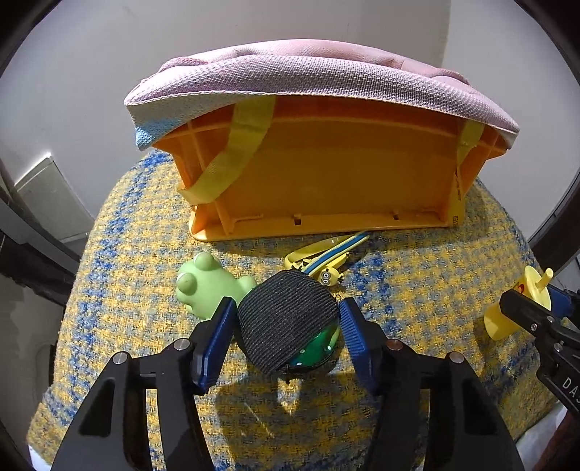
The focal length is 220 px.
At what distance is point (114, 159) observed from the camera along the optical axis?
14.44 inches

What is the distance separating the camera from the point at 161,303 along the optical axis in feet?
0.53

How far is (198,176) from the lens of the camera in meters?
0.15

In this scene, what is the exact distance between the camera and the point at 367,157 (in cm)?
14.6

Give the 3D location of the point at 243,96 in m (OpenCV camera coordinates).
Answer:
(-0.020, -0.069, 0.085)

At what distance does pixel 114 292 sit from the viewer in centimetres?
16.3

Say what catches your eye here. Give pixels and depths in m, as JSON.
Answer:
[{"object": "green underside", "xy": [314, 352], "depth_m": 0.101}, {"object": "orange crate", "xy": [326, 178], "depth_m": 0.163}, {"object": "yellow strap", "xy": [232, 155], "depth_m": 0.123}, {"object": "pink cloth", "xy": [308, 73], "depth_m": 0.080}, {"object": "green frog toy", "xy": [206, 286], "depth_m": 0.135}]

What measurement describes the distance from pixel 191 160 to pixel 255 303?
0.10 m

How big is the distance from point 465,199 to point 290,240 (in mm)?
251

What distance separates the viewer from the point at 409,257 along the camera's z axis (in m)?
0.18

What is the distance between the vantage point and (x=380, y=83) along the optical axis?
0.08m

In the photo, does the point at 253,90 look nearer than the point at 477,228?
Yes

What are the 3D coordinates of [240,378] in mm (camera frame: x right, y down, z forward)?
(-32, 91, 131)

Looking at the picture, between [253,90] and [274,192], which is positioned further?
[274,192]

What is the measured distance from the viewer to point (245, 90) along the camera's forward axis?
0.08 m

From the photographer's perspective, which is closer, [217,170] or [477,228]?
[217,170]

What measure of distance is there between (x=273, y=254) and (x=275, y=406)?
12.1cm

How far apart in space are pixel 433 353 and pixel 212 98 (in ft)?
0.72
